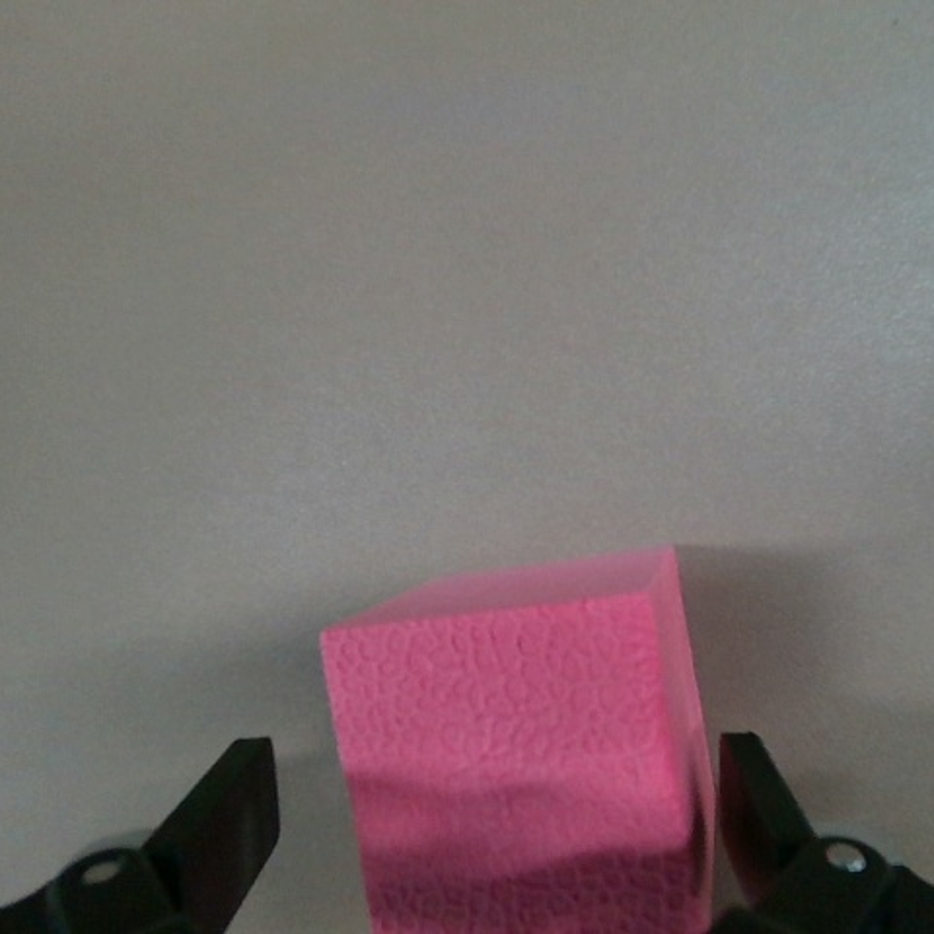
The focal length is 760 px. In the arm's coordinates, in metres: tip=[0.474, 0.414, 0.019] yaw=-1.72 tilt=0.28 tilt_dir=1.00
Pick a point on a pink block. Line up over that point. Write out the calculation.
Pink block: pixel (520, 728)
Spot straight below the gripper: (499, 744)
Gap right in the picture ~ 0.016 m
Gap up in the picture ~ 0.017 m
Picture right, in the arm's axes = (cos(yaw), sin(yaw)) = (cos(-1.72), sin(-1.72)) = (-0.149, -0.989)
Picture up, in the arm's axes = (-sin(yaw), cos(yaw)) = (0.989, -0.149)
Move = gap right * picture right + gap up * picture up = 0.016 * (-0.149, -0.989) + 0.017 * (0.989, -0.149) = (0.014, -0.018) m
New position = tip + move = (0.474, 0.414) + (0.014, -0.018) = (0.488, 0.396) m
Length of the move = sqrt(0.014**2 + (-0.018)**2) = 0.023 m
Lined up already (within 0.02 m)? 0.023 >= 0.02, so no
